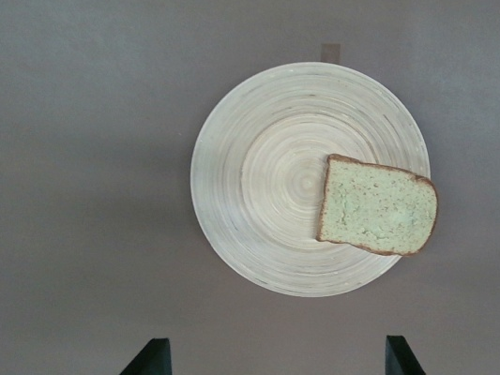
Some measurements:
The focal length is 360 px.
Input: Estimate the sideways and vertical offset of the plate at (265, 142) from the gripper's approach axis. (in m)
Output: Left by 0.039 m, then up by 0.119 m.
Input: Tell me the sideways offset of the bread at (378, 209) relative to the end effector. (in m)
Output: Right by 0.103 m.
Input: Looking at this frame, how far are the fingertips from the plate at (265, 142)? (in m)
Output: 0.344 m.
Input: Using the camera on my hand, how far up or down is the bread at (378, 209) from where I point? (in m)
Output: Up by 0.033 m.
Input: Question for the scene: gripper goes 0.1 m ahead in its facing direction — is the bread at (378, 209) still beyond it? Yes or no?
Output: Yes.
